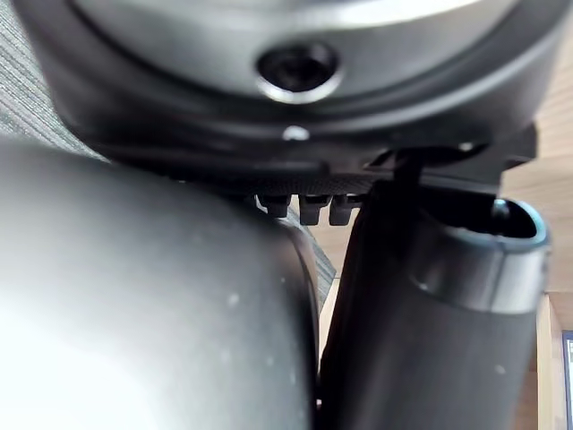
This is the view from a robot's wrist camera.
<question>Next: the point at (534,164) or the point at (344,335), which is closer to the camera?</question>
<answer>point at (344,335)</answer>
<question>between the point at (322,196) and the point at (98,152) which is further from camera</question>
<answer>point at (322,196)</answer>
<question>Where along the depth axis is the point at (309,331), counting from the camera in centimeters?</question>
<answer>6.8</answer>
<question>How far back from the lens is the point at (555,286) in centimeters?</question>
<answer>41.5</answer>
<question>please estimate depth for the point at (79,253)
In centimeters, please.</question>
<answer>4.1</answer>
<question>So how far is the point at (98,152) from the point at (555,286) in centimeters?</question>
<answer>58.0</answer>
